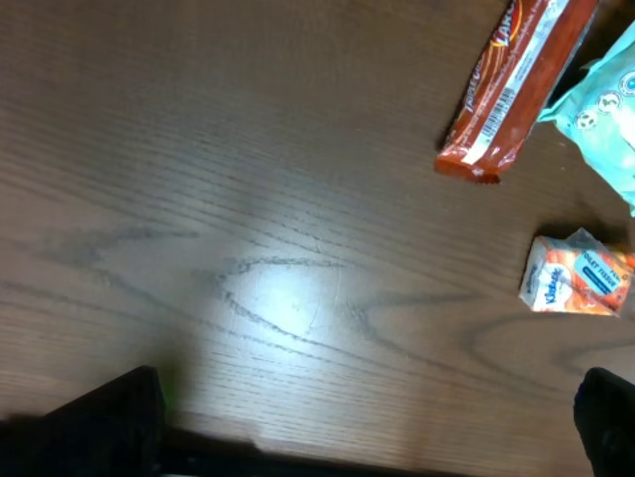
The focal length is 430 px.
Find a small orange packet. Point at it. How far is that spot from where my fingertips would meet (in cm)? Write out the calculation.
Where the fingertips would meet: pixel (364, 391), depth ≈ 9.5 cm
Small orange packet: pixel (579, 279), depth ≈ 31.4 cm
Ahead = object depth − fingertip depth = 31.4 − 9.5 = 21.9 cm
Right of the fingertips ≈ 15.5 cm
Down from the fingertips ≈ -0.4 cm
Total distance = √(ahead² + right² + down²) = √(21.9² + 15.5² + (-0.4)²) = 26.8 cm
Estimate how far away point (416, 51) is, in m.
0.269
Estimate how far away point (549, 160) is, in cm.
30.7
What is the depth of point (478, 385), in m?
0.384
